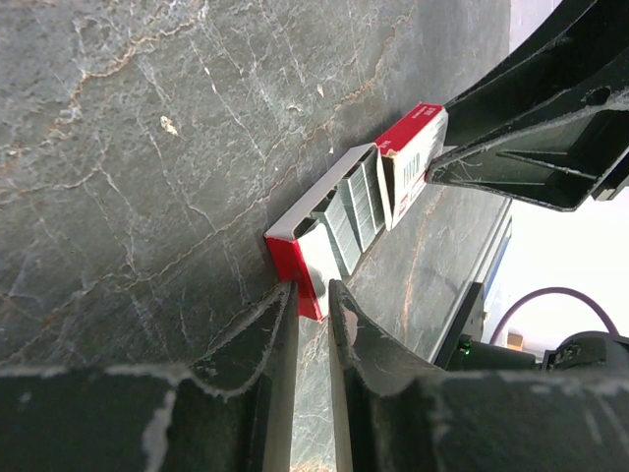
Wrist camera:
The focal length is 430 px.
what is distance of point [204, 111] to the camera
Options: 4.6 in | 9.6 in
4.6 in
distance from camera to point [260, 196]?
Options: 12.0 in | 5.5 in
5.5 in
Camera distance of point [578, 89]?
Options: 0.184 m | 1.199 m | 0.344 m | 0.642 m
0.184 m
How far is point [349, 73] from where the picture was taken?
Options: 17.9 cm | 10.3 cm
17.9 cm
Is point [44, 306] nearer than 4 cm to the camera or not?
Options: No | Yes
No
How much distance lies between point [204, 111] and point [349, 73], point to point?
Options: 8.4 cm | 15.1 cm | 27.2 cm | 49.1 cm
8.4 cm
